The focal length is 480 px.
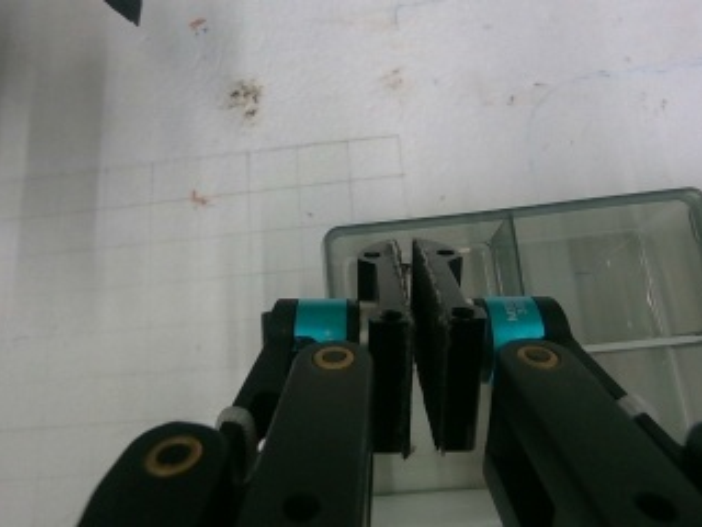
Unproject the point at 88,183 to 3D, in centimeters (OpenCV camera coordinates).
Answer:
(-12.8, -3.9, 23.2)

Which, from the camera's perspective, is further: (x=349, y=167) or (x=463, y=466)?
(x=349, y=167)

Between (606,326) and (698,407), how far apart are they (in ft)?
0.140

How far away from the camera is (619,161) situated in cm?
20.2

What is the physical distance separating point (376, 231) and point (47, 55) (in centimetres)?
21.5

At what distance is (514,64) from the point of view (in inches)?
8.62

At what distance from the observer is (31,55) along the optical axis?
0.255 meters

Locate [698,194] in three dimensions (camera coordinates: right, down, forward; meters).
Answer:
(0.116, -0.023, 0.156)

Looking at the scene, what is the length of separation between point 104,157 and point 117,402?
11.8 cm

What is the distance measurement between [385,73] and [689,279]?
0.519 ft

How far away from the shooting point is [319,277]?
20.7 centimetres

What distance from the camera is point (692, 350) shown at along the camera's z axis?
0.180 metres

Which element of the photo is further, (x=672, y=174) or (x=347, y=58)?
(x=347, y=58)

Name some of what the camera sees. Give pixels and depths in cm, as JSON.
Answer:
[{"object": "box", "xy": [595, 264], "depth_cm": 19.4}]

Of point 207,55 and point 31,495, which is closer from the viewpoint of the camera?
point 31,495

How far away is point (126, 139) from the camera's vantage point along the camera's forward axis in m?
0.235

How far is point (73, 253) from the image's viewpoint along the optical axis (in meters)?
0.224

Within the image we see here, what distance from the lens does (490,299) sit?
86mm
